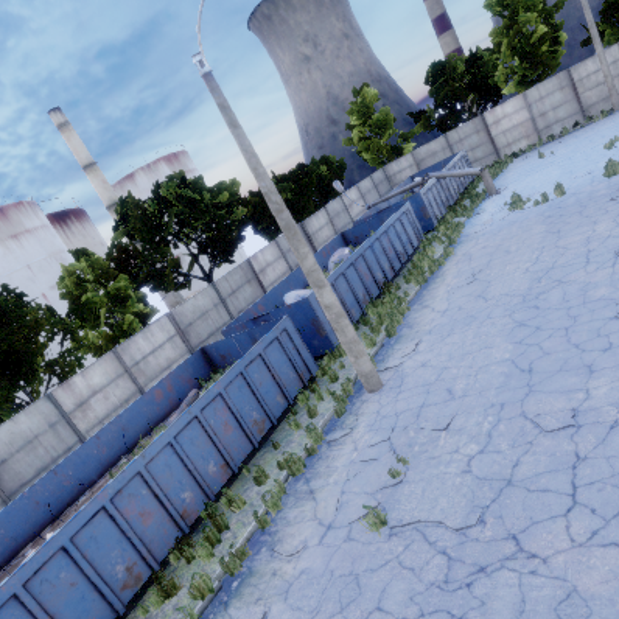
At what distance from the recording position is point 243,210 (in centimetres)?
2941

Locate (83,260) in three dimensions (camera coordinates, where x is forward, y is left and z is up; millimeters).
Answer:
(23430, 10596, 2215)

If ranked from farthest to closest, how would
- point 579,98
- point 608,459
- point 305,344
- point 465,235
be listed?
point 579,98 → point 465,235 → point 305,344 → point 608,459

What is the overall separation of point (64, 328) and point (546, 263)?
17499 millimetres

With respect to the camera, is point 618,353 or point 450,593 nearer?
point 450,593

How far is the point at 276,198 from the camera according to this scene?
11945 mm

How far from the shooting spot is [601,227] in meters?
15.7

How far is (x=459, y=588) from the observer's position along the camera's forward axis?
6354mm

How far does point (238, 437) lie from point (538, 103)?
33.7 m

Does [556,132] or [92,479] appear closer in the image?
[92,479]

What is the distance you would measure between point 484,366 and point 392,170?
109 feet

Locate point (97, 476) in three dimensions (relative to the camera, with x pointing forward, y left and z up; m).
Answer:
(13.81, 6.04, -4.79)

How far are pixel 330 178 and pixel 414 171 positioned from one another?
24.3ft

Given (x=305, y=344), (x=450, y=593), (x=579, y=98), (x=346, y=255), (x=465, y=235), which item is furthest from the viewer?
(x=579, y=98)

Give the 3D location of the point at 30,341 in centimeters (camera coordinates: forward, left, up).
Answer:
(1971, 1113, -133)

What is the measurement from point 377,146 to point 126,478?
3783 cm

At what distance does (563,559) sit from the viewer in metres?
6.03

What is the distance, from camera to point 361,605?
687 centimetres

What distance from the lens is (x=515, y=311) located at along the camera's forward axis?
1327cm

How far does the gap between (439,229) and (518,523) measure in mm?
21408

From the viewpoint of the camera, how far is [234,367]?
13.2 m

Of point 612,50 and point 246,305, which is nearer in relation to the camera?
point 246,305

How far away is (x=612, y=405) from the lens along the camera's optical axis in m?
8.16
